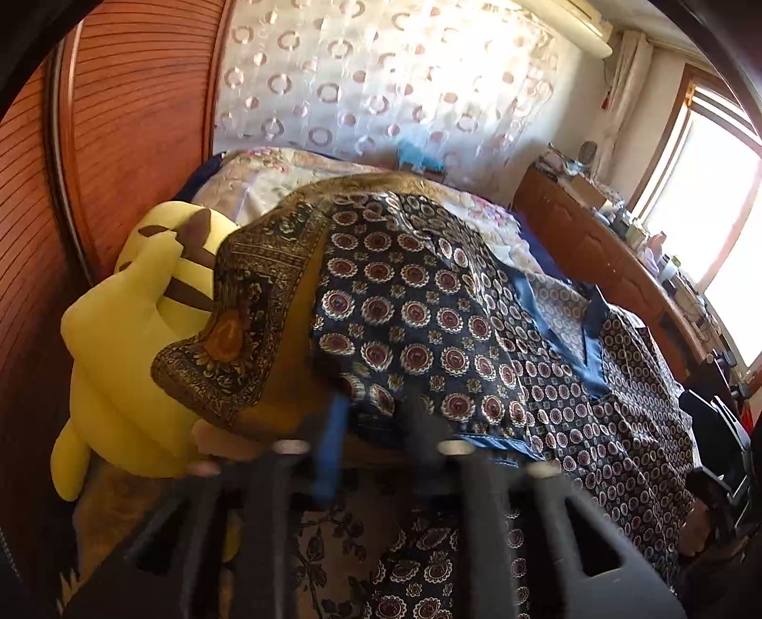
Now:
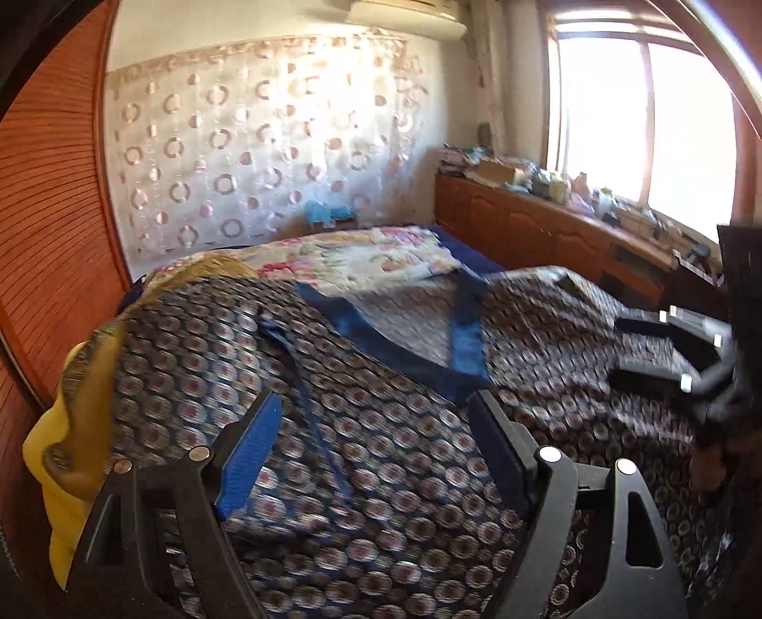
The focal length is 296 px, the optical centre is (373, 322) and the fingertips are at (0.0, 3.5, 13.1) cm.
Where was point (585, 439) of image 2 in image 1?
[645, 457]
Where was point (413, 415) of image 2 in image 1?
[573, 398]
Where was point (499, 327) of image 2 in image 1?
[608, 349]
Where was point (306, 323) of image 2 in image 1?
[500, 284]
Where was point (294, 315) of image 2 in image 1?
[492, 273]
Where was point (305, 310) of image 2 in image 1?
[498, 271]
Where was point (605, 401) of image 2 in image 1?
[656, 435]
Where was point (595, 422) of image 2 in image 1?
[652, 447]
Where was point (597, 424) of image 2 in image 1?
[652, 450]
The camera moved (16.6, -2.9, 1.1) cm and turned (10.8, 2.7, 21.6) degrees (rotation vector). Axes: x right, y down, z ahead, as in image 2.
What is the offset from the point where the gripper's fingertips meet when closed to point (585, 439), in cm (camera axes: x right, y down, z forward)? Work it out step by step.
In image 1: (645, 457)
Lens distortion: too large to triangulate
Depth ≈ 17.6 cm
Right of the camera ≈ 16.8 cm
Down from the camera ≈ 9.3 cm
Offset = (right, down, depth) - fingertips = (16.8, 9.3, 17.6) - (0.0, 3.5, 13.1) = (16.8, 5.8, 4.5) cm
Between the fingers? no
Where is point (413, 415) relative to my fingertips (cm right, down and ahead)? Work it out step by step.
In image 1: (573, 398)
Lens distortion: too large to triangulate
Depth ≈ 21.0 cm
Right of the camera ≈ 2.9 cm
Down from the camera ≈ 6.9 cm
Offset = (right, down, depth) - fingertips = (2.9, 6.9, 21.0) - (0.0, 3.5, 13.1) = (2.9, 3.4, 7.9) cm
Between the fingers? no
